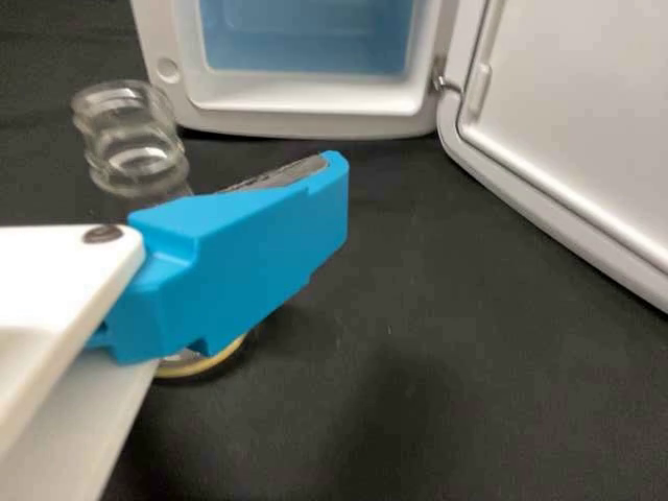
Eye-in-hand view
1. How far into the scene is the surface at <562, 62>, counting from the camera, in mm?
~296 mm
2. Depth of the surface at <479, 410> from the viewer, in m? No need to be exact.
~0.24 m
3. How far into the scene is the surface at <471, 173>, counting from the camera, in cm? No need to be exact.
~39 cm
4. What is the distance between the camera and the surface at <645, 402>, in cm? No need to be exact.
~24 cm
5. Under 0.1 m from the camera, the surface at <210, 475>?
no
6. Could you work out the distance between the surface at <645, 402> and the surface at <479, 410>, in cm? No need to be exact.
~9 cm
